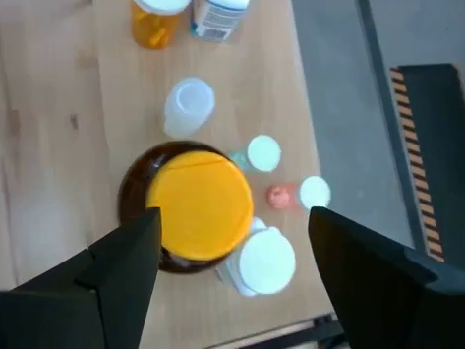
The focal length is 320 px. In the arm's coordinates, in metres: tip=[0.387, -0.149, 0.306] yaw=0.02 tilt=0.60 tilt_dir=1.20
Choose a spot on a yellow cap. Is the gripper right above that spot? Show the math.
Yellow cap: at (199, 192)
Where the gripper would land: (218, 228)
Offset right in the image ~ -0.009 m
Offset up in the image ~ 0.015 m
Image right, in the arm's axes = (cos(yaw), sin(yaw)) = (cos(0.02), sin(0.02)) = (1.000, 0.020)
Image up, in the arm's axes = (-sin(yaw), cos(yaw)) = (-0.020, 1.000)
Move = offset right * image right + offset up * image up = -0.009 * (1.000, 0.020) + 0.015 * (-0.020, 1.000) = (-0.009, 0.015) m
Goal = tip + move = (0.387, -0.149) + (-0.009, 0.015) = (0.378, -0.134) m
Length of the move = sqrt((-0.009)**2 + 0.015**2) = 0.017 m
Lined up (within 0.02 m)? 0.017 < 0.02, so yes
